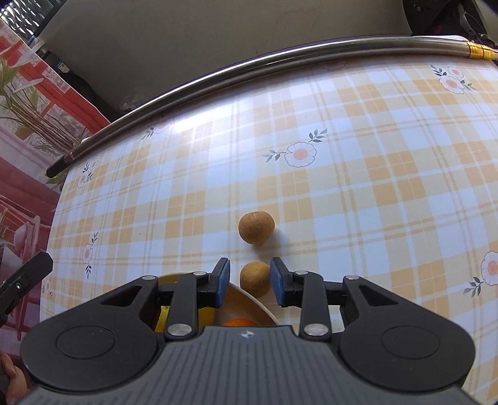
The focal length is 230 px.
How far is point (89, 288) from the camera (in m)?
0.255
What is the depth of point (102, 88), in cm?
122.1
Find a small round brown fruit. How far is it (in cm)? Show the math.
Location: (256, 226)
Opposite edges: (243, 239), (268, 214)
Size in pixels = √((268 − 243)² + (239 − 214)²) = 35 px
True size ≈ 2.9 cm
Distance from the camera = focal length × true size / size in pixels = 230 × 2.9 / 35 = 19.1 cm
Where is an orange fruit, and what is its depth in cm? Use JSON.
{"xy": [239, 321], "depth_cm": 15.2}
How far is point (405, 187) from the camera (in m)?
0.166
